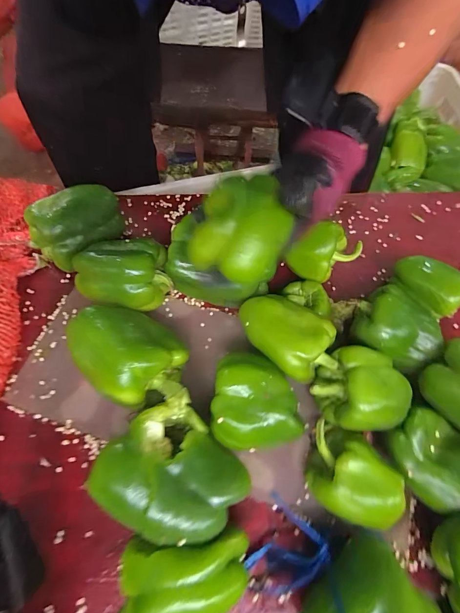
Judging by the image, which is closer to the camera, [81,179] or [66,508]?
[66,508]

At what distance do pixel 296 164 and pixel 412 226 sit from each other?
10.40 inches

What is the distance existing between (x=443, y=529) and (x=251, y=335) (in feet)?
0.816

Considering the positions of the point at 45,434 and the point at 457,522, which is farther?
the point at 45,434

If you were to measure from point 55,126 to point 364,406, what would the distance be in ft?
1.837

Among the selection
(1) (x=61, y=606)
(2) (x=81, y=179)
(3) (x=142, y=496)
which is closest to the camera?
(3) (x=142, y=496)

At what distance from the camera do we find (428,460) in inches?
11.13

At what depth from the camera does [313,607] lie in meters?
0.237

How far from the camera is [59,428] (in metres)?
0.320

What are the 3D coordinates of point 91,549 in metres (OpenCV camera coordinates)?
(-0.130, 0.229, 0.282)

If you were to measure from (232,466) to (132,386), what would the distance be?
0.376 feet

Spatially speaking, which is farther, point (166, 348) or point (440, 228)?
point (440, 228)

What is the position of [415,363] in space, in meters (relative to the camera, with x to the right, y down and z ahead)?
(0.198, 0.061, 0.320)

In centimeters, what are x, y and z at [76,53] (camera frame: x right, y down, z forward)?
(-21.1, -34.9, 41.3)

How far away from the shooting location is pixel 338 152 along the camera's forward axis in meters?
0.273

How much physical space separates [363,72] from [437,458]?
36.4cm

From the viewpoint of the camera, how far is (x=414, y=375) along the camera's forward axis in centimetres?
32.5

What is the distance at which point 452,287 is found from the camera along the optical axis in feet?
1.105

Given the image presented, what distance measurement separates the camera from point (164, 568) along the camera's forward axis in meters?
0.214

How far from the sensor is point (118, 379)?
26.9cm

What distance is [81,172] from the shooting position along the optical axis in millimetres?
505

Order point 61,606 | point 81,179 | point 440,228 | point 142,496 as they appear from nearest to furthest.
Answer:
point 142,496
point 61,606
point 440,228
point 81,179

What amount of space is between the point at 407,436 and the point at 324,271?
19.3 centimetres
